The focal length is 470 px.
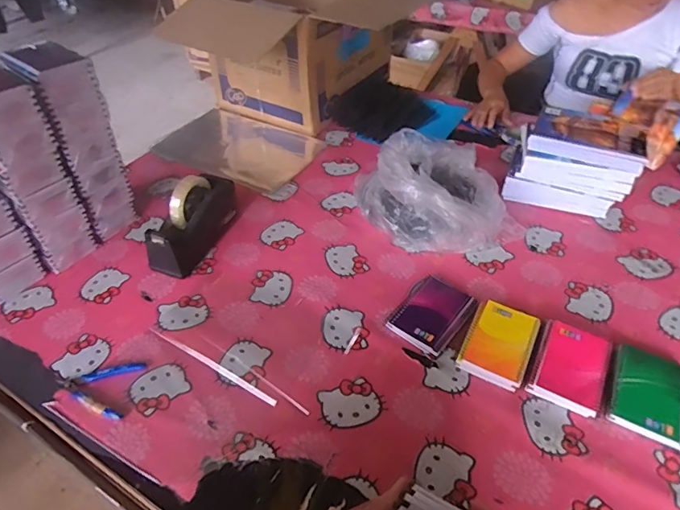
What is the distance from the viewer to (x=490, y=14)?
2132mm

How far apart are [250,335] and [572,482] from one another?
48.5 cm

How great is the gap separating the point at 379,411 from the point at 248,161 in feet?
2.98

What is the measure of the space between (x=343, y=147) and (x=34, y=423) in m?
0.87

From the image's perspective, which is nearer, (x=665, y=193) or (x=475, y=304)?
(x=475, y=304)

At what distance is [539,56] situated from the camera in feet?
4.65

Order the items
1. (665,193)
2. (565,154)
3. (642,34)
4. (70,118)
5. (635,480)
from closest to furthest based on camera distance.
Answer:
(635,480) → (70,118) → (565,154) → (665,193) → (642,34)

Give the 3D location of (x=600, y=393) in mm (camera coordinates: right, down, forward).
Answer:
(357, 191, 664)

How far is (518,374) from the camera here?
2.250ft

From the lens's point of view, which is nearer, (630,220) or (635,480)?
(635,480)

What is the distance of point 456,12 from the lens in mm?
2293

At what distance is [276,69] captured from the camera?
1.16 meters

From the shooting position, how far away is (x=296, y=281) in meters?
0.85

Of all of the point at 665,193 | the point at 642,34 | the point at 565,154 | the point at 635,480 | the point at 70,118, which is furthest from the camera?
the point at 642,34

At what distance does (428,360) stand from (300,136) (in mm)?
776

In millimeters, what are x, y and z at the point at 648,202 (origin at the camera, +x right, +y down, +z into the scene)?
(659, -113, 1036)

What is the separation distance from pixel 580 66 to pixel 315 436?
125.8 cm

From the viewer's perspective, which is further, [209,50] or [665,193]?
[209,50]

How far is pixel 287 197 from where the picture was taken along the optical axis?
103.9cm

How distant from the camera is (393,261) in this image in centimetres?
88.7

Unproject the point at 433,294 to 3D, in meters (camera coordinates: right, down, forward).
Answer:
(0.156, 0.066, 0.803)

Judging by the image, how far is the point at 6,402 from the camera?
68.7cm

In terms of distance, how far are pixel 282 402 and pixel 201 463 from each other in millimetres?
131
